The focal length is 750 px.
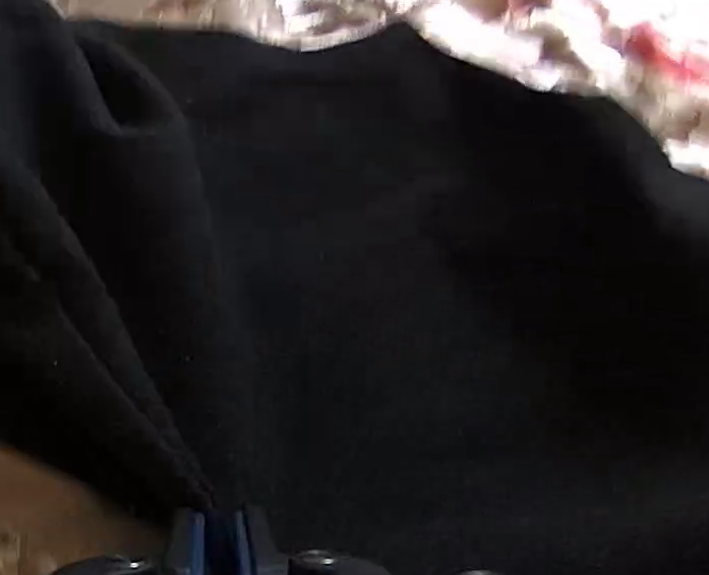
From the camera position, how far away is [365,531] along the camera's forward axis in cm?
17.2

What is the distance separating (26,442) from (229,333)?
0.077 metres

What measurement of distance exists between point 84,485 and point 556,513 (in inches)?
5.28

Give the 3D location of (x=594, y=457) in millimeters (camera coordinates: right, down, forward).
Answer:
(63, 42, 187)

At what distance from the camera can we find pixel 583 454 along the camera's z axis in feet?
0.617

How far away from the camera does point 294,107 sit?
0.291 m

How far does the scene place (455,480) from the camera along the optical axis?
181 millimetres

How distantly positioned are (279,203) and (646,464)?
13.9cm

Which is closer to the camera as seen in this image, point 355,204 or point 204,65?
point 355,204

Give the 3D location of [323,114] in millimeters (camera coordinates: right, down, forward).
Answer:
(-10, -66, 287)

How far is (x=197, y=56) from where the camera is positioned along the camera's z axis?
0.319m

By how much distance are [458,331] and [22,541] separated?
138mm

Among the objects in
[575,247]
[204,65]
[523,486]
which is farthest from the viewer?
[204,65]

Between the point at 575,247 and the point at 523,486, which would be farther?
the point at 575,247

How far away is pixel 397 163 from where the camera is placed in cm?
26.7

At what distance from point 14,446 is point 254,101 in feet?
0.526

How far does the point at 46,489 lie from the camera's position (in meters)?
0.209

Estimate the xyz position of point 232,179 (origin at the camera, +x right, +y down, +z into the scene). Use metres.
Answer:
(-0.041, -0.037, 0.258)

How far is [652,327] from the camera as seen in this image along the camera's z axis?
0.224m

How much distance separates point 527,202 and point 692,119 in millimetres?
146

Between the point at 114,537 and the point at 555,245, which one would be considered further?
the point at 555,245

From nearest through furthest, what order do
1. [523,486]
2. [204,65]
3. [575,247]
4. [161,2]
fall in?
[523,486]
[575,247]
[204,65]
[161,2]

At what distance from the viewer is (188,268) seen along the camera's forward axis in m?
0.216
